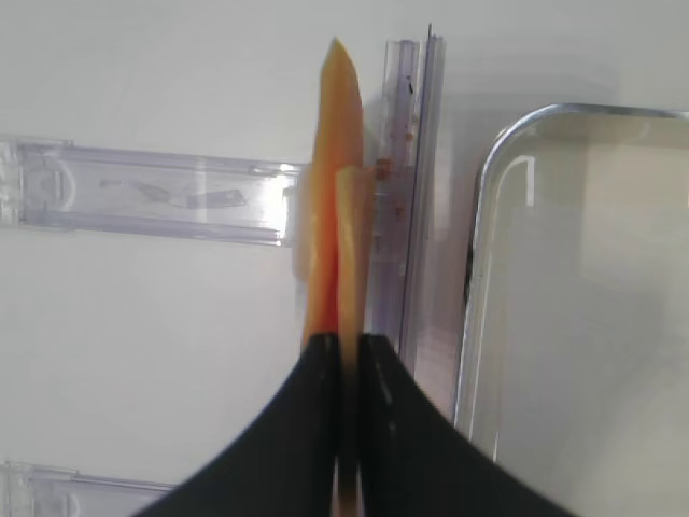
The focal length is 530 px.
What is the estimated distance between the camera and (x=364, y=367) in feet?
0.332

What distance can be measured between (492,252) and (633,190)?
5.8cm

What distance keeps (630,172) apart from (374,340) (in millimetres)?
147

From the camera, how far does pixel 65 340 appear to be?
23.5cm

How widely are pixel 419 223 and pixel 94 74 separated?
14.5 cm

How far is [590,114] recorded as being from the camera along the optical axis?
18.3cm

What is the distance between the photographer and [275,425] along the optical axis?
0.079m

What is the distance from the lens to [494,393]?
0.728ft

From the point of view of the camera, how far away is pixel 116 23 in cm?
21.3

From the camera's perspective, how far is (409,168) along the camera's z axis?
0.211 m

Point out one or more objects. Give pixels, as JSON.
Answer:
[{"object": "thin pale orange cheese", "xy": [352, 248]}]

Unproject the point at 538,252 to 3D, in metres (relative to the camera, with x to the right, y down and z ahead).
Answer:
(0.077, 0.007, 0.212)

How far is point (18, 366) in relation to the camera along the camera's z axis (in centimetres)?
23.8

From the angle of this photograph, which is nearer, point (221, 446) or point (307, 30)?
point (307, 30)

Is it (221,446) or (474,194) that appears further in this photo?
(221,446)

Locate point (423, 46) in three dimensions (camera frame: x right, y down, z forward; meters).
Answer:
(0.030, -0.072, 0.204)

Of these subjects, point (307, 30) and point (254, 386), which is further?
point (254, 386)

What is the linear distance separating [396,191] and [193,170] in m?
0.084
